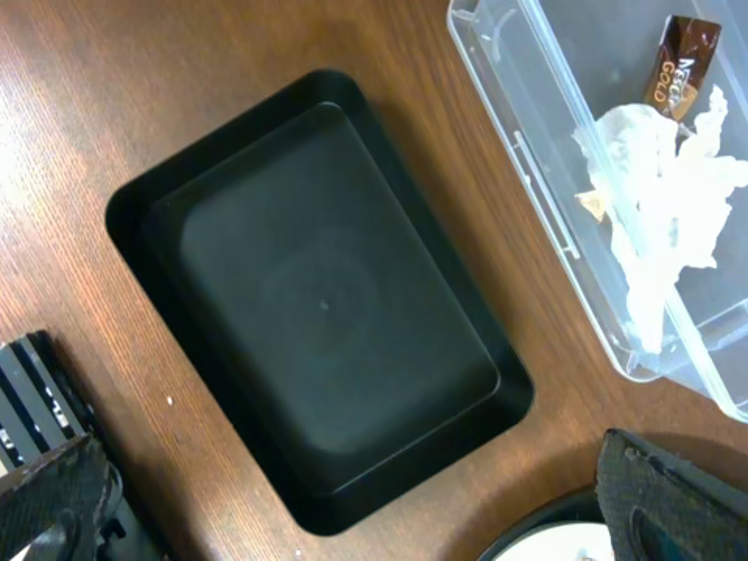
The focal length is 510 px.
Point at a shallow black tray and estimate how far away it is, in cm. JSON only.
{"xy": [278, 234], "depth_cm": 36.4}
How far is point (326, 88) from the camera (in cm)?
34.5
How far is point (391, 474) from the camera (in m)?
0.372
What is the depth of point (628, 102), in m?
0.372
